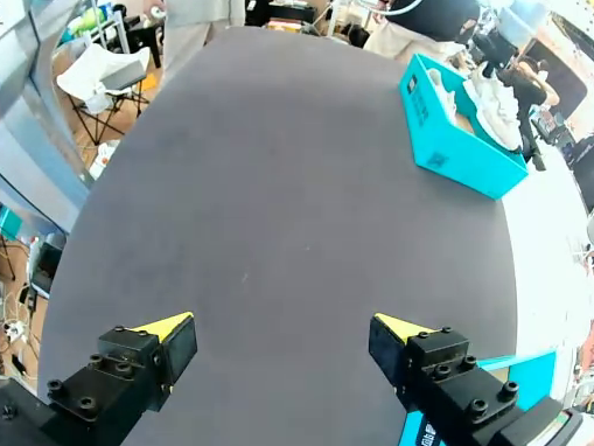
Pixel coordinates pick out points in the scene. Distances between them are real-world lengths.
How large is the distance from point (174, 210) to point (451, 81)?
85.2 centimetres

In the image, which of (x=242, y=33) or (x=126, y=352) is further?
(x=242, y=33)

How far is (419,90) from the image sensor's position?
50.5 centimetres

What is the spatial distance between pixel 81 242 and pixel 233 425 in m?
0.392

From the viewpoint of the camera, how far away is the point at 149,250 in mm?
331

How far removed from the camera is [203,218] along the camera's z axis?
36.8cm

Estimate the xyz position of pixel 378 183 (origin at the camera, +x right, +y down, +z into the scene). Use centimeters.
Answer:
(15.8, -7.6, 45.4)

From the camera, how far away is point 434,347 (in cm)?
6.6

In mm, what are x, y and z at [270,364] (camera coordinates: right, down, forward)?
(-35, 193, 293)

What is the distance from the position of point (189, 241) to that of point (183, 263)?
36 mm

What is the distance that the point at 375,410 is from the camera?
0.278m

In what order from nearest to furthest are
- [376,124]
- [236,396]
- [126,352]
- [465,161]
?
[126,352], [236,396], [465,161], [376,124]

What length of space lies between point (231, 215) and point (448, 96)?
63.4cm

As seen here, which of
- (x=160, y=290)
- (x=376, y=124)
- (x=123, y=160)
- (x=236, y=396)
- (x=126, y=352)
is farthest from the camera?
(x=376, y=124)

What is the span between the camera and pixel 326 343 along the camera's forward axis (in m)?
0.317

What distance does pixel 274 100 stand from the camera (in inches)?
20.37

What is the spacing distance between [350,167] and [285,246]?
208 mm

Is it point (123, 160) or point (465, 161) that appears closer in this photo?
point (123, 160)

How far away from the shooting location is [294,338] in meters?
0.314

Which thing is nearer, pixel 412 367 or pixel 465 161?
pixel 412 367

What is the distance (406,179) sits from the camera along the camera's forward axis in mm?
474

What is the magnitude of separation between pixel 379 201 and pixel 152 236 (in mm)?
399

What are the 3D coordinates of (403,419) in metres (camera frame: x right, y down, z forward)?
(0.177, 0.313, 0.272)
